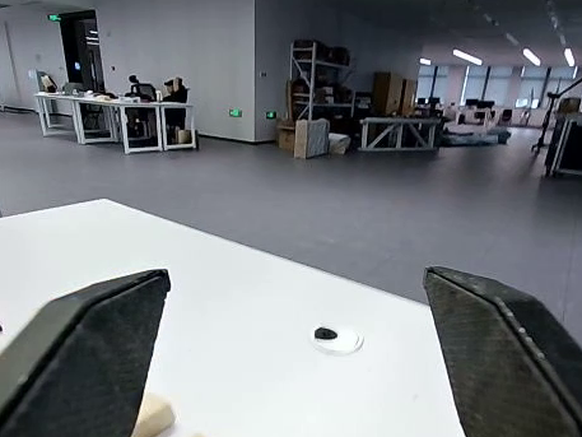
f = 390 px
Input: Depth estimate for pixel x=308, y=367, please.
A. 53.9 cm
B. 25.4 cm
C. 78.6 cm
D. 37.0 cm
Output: D.
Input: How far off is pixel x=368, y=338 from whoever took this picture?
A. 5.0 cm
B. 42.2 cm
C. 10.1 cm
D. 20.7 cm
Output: B.
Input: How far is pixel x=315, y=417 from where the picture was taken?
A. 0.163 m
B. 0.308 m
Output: B.
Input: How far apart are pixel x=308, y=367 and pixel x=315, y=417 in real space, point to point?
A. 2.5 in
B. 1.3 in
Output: A.
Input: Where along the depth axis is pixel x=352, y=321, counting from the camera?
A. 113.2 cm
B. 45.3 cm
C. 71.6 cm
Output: B.
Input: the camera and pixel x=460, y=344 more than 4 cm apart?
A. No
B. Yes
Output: B.
